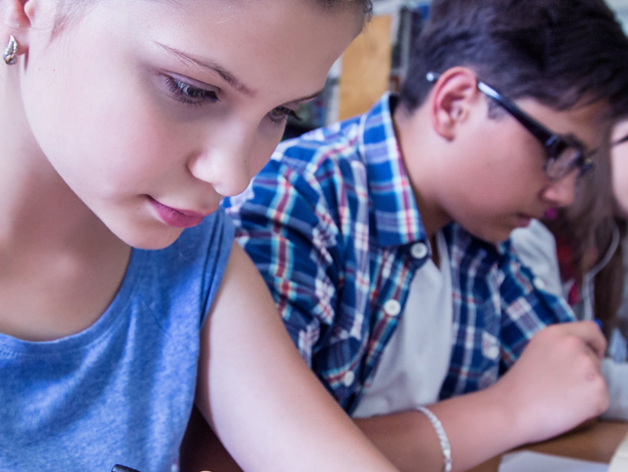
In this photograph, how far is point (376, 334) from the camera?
1.31 metres

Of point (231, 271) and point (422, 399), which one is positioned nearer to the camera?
point (231, 271)

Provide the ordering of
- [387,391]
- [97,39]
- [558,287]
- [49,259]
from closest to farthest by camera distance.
[97,39] < [49,259] < [387,391] < [558,287]

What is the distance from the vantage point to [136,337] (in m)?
0.79

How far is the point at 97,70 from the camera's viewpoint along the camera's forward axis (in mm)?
563

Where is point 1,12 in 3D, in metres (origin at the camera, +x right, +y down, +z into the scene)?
(-0.24, -0.17, 0.62)

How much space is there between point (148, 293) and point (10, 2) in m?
0.31

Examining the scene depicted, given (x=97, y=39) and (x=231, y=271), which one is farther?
(x=231, y=271)

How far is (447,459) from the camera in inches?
41.5

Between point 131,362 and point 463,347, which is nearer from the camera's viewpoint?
point 131,362

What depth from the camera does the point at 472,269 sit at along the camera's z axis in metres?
1.54

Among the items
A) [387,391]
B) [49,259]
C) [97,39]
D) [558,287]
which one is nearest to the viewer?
[97,39]

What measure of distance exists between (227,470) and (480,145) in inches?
28.3

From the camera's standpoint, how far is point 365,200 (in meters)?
1.28

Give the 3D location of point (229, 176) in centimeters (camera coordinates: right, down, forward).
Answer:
(-6, -4, 61)

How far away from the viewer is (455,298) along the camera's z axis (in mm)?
1475

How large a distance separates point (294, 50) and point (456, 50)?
32.9 inches

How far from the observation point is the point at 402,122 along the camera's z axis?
1450 millimetres

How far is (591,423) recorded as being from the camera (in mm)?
1499

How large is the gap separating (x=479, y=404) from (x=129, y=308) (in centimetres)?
57

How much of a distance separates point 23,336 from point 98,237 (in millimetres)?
125

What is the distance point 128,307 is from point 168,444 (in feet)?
0.47

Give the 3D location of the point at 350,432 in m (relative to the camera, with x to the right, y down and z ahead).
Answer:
(0.03, 0.19, 0.79)
